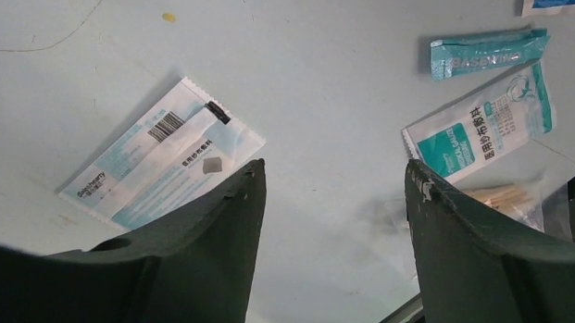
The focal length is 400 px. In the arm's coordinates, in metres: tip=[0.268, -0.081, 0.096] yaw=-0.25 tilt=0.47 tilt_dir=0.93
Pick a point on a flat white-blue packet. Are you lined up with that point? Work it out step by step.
Flat white-blue packet: pixel (165, 155)
Where the gripper would land: (305, 88)
Error right in the image ≈ -0.081 m
Error up in the image ≈ -0.033 m
Image right, in the arm's axes = (cos(yaw), sin(yaw)) = (cos(-0.25), sin(-0.25)) = (0.969, -0.247)
Image up, in the arm's axes = (-sin(yaw), cos(yaw)) = (0.247, 0.969)
Move = error right × image right + error up × image up = -0.081 × (0.969, -0.247) + (-0.033) × (0.247, 0.969) = (-0.087, -0.012) m
Target = tip + move = (0.268, -0.081) + (-0.087, -0.012) = (0.181, -0.093) m
Length of the move = √((-0.087)² + (-0.012)²) = 0.088 m
Lined up (within 0.02 m)? 0.088 ≥ 0.02, so no
